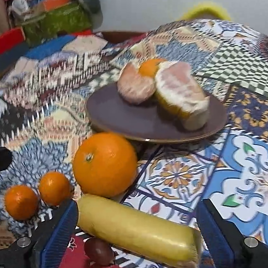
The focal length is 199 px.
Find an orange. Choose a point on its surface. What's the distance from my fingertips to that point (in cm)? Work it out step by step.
Where the fingertips would meet: at (137, 208), depth ≈ 12.9 cm
Orange: at (104, 163), depth ≈ 16.9 cm
Forward = object depth - fingertip depth = 16.9 - 12.9 = 4.0 cm
Right of the fingertips ≈ -2.7 cm
Down from the fingertips ≈ -2.8 cm
Total distance = sqrt(forward^2 + right^2 + down^2) = sqrt(4.0^2 + (-2.7)^2 + (-2.8)^2) = 5.6 cm
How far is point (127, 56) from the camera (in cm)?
39.2
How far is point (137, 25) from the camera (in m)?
1.334
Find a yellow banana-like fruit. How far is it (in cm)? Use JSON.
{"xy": [138, 234], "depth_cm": 13.7}
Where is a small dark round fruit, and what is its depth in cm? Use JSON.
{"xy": [99, 251], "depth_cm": 14.3}
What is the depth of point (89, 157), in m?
0.173
